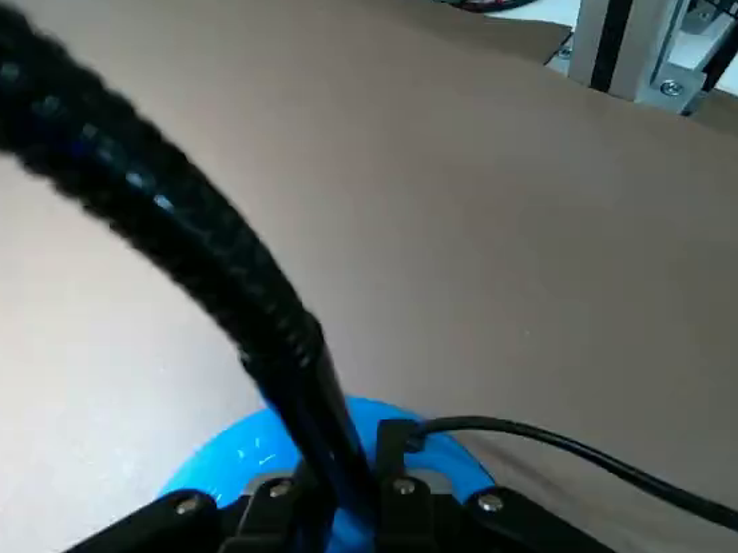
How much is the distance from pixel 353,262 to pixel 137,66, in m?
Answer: 0.234 m
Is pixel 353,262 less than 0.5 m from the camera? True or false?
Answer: true
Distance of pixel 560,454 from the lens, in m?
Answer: 0.181 m
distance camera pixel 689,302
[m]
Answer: 0.202 m
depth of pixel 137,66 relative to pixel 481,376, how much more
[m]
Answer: 0.152 m
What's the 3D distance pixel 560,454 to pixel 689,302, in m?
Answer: 0.083 m
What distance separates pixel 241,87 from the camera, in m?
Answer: 0.322 m
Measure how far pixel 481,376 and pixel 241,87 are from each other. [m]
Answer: 0.234 m
